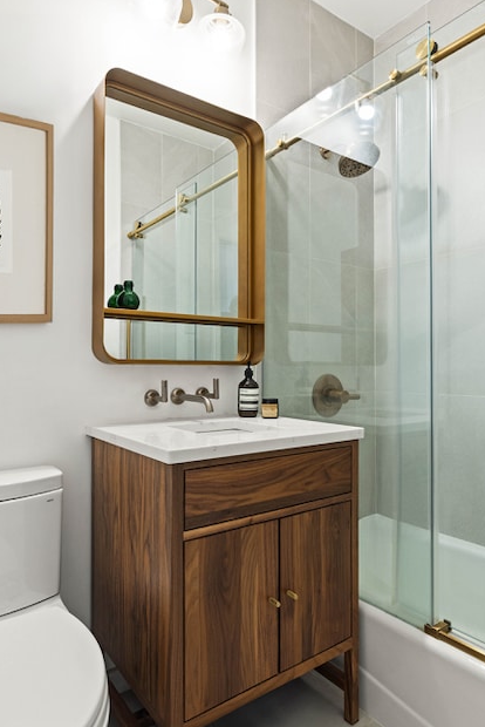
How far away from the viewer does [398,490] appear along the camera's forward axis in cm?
162

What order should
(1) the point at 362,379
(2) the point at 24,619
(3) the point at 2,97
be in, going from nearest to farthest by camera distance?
(2) the point at 24,619 → (3) the point at 2,97 → (1) the point at 362,379

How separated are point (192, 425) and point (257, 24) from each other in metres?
1.59

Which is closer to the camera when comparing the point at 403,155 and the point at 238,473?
the point at 238,473

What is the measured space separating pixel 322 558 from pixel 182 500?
1.66ft

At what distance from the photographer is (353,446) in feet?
5.22

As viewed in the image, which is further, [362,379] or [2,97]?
[362,379]

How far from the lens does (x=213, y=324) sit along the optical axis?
1898mm

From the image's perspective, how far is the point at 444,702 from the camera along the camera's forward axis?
1.40 metres

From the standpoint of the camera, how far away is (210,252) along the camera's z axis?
6.31ft

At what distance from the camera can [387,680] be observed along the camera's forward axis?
5.14 feet

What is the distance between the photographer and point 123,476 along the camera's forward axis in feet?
4.71

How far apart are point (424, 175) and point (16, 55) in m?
1.23

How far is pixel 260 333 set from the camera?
2.01 meters

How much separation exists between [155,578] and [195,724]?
33cm

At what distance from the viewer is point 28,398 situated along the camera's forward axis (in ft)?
5.07

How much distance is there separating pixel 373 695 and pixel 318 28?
8.30 ft

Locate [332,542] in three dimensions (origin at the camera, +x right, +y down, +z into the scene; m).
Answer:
(0.25, 0.50, 1.52)

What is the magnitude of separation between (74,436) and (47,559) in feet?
1.19

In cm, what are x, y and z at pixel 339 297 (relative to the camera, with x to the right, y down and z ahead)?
(35, -24, 193)

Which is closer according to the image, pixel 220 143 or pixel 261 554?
pixel 261 554

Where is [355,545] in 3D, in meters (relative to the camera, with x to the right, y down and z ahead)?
(0.33, 0.53, 1.59)

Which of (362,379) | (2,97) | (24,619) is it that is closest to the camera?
(24,619)
